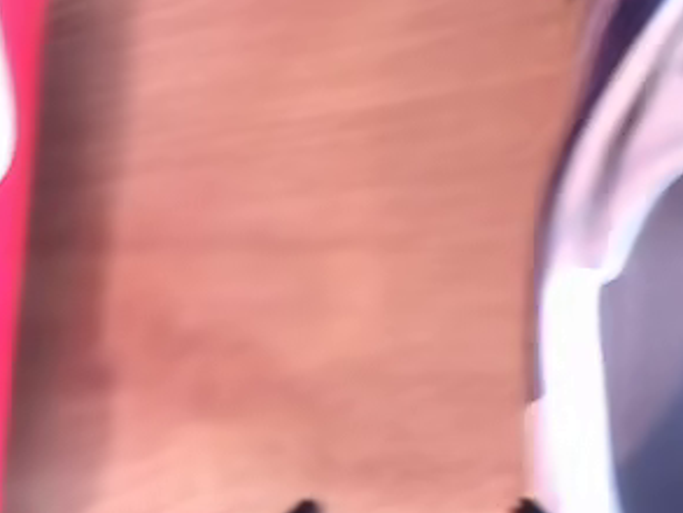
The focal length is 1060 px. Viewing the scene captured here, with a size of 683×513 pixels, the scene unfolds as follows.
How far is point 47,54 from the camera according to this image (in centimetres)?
31.8

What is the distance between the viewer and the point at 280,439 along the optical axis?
0.277m

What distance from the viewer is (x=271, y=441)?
279 mm

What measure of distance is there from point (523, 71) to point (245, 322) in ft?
0.321

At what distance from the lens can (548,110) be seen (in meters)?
0.248

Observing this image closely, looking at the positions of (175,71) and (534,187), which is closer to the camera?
(534,187)

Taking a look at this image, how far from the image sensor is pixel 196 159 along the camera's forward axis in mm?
293

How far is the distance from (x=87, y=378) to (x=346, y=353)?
8.3cm

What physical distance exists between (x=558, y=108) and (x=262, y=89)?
8.1 cm

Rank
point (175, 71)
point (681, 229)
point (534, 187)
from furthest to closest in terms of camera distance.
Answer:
point (175, 71), point (534, 187), point (681, 229)

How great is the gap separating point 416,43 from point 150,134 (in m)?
0.082

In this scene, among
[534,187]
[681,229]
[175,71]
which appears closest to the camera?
[681,229]

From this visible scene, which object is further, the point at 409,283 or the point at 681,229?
the point at 409,283

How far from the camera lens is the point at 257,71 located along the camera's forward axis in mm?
286

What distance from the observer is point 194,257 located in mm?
292

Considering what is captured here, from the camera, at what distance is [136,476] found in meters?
0.298

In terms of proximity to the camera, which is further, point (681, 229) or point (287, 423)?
point (287, 423)

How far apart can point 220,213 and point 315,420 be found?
0.062m

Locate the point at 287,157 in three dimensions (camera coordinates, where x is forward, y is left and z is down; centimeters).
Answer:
(28.0, 1.4, -2.6)

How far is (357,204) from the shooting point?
27.0cm

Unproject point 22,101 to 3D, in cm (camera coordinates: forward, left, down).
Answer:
(29.1, 8.5, -4.1)

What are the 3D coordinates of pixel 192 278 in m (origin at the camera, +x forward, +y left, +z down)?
(0.292, 0.041, 0.006)

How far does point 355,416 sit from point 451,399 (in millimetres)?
26
